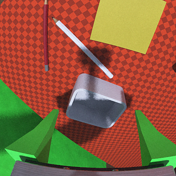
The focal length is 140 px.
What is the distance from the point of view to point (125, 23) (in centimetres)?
18.5

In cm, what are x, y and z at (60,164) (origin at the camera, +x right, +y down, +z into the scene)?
(-13.8, 35.5, 57.6)

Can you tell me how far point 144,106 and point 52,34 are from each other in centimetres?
23.6

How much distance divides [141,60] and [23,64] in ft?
0.718

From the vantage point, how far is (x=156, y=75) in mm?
237

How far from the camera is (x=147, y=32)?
0.189m

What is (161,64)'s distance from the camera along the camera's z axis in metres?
0.222

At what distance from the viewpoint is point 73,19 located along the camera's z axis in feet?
0.627

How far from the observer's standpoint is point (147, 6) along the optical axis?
164 mm

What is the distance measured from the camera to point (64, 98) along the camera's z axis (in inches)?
11.36

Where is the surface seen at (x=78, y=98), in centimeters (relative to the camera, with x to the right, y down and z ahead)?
(-2.0, 2.1, 28.1)

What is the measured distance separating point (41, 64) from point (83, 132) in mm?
208

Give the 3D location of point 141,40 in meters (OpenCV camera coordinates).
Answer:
(0.082, -0.076, 0.198)

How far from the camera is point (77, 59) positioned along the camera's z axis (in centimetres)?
23.2

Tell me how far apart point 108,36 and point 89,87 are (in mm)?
85

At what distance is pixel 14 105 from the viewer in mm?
522
